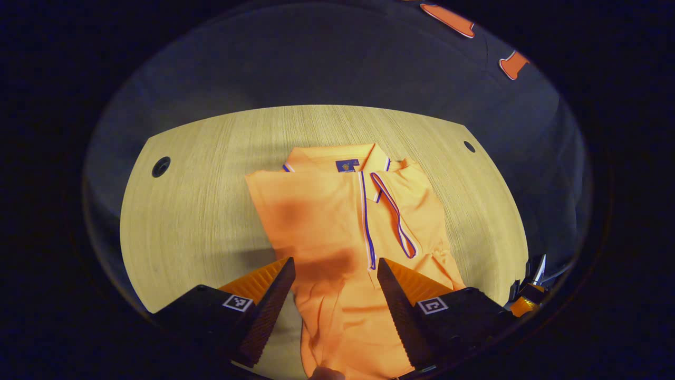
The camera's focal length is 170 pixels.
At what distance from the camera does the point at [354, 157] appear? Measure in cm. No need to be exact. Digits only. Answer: 29
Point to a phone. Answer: Not found.
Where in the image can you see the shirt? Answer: [343, 232]
